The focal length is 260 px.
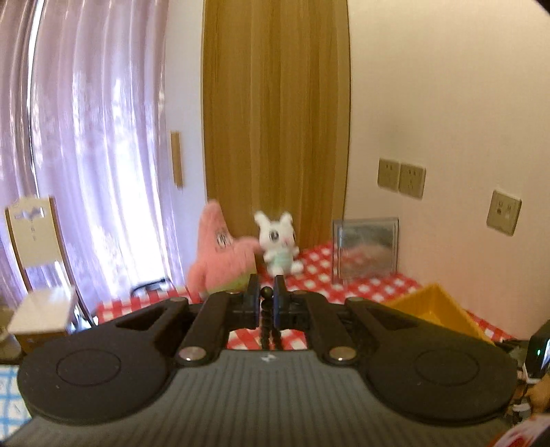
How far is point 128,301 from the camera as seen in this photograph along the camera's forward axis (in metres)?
0.601

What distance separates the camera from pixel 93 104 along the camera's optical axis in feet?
3.463

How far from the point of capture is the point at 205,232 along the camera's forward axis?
630 millimetres

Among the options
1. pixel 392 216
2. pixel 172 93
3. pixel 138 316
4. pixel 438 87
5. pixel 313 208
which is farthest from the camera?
pixel 172 93

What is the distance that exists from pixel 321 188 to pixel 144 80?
1.130 meters

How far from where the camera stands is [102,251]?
1.308 m

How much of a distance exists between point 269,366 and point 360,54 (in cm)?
93.7

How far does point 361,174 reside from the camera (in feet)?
2.754

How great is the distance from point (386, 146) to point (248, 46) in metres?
0.506

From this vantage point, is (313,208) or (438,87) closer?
(438,87)

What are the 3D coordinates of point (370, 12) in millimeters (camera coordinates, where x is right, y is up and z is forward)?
(348, 692, 602)

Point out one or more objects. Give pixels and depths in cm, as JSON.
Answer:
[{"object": "red-and-white checked tablecloth", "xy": [320, 272], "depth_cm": 76.4}]

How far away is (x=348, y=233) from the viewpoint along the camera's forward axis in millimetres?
681

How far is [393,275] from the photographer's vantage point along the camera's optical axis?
718 millimetres

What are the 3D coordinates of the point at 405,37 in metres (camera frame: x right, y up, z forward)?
(0.410, 0.534, 0.539)

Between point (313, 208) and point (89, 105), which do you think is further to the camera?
point (89, 105)

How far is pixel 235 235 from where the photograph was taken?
2.401 ft

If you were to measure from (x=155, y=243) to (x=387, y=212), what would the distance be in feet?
4.321
